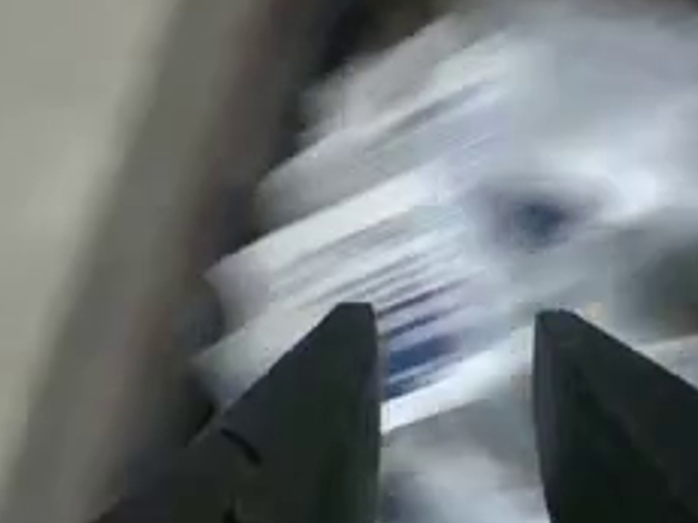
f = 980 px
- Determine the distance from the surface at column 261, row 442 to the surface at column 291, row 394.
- ~0.4 in
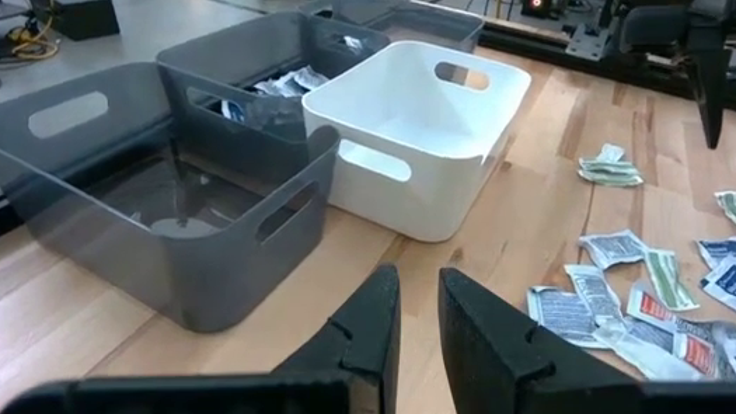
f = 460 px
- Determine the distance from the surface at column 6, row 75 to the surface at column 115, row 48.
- ~21.9 in
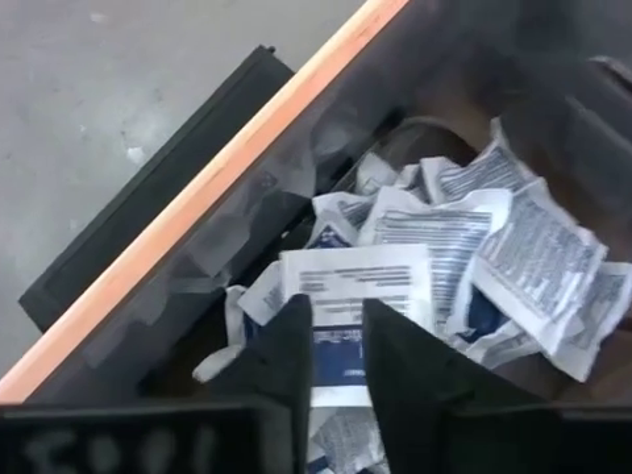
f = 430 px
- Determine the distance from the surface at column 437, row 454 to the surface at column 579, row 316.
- ~5.2 in
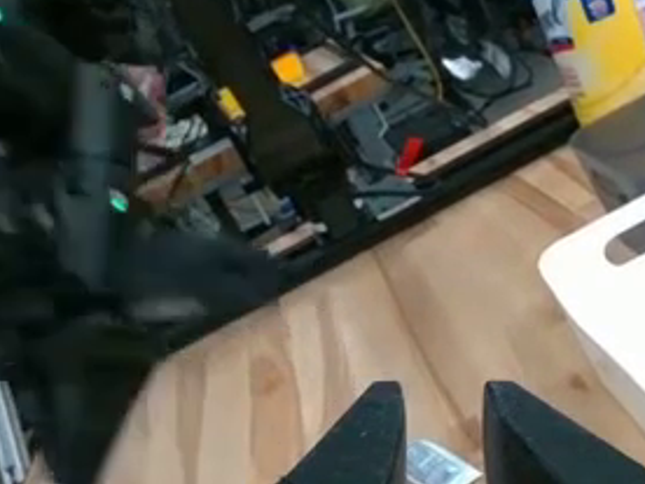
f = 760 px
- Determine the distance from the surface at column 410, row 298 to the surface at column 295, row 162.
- ~7.1 in
